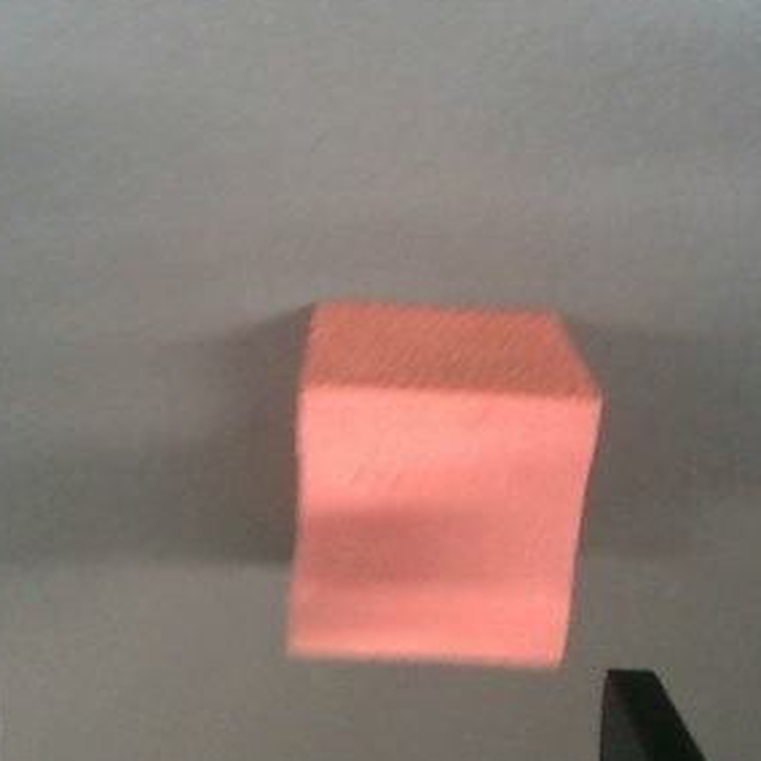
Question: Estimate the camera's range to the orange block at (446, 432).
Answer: 20.3cm.

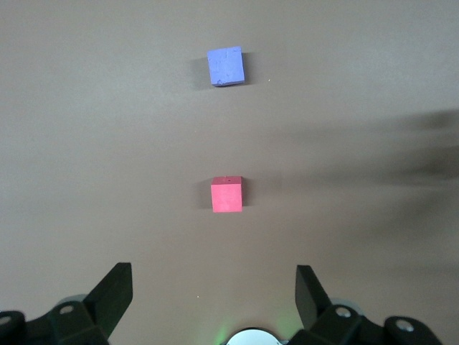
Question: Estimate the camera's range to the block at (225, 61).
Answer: 49.9cm.

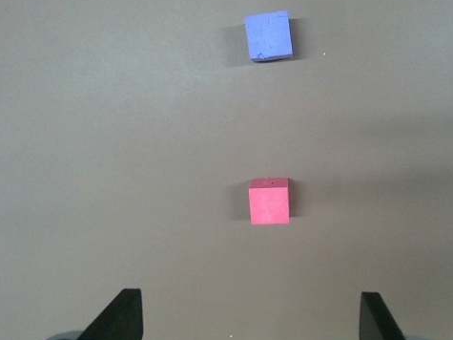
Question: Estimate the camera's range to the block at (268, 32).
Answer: 51.8cm.

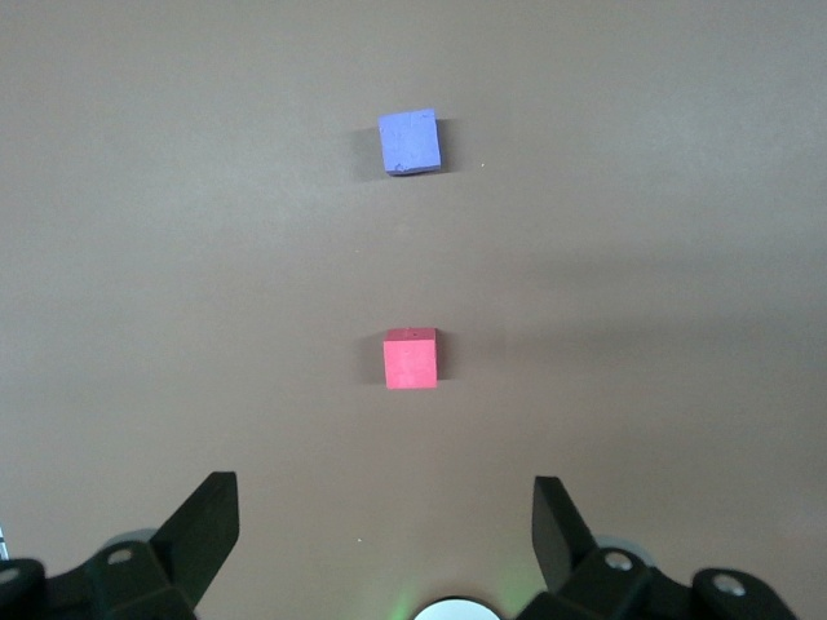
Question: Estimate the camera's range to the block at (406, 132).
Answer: 53.7cm.

